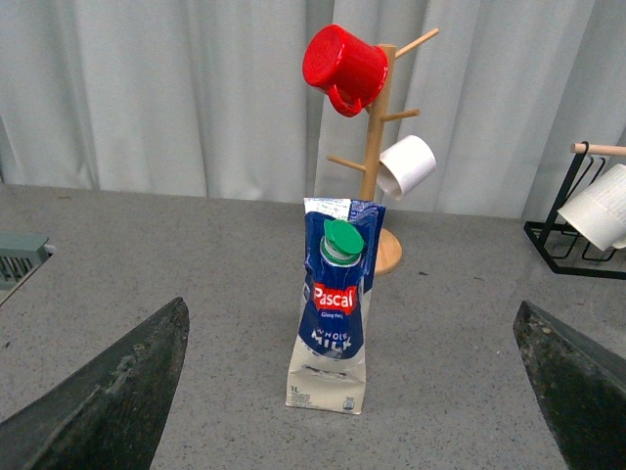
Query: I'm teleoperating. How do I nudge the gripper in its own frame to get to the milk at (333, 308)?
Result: right by 0.4 centimetres, then down by 11.5 centimetres, then forward by 13.9 centimetres
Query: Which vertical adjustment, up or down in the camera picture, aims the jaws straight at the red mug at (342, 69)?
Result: up
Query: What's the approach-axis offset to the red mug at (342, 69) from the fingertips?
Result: 35.3 centimetres
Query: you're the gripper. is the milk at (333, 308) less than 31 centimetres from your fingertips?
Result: yes
